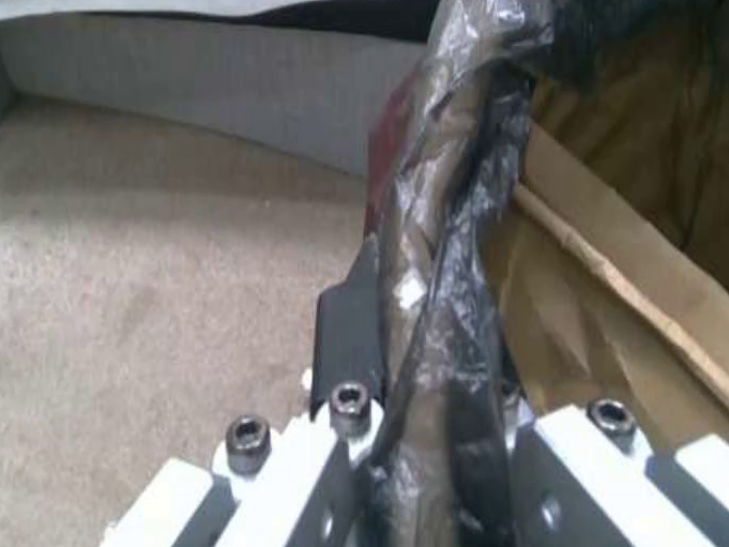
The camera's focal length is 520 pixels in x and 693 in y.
How far away does the spot at pixel <43, 170> sit from the point where this was shot? Measure in inches. Just the number.
27.6
How far away does the spot at pixel <377, 25> sit from the point where this was shot? Measure in inches. Just the number.
22.8
How far away does the spot at pixel <136, 397> sit from the point where this was shot? Measure in inches. Just the number.
22.0
How far away does the spot at pixel <181, 435> sit from the point where this was shot? Measure in inches. Just the number.
21.4
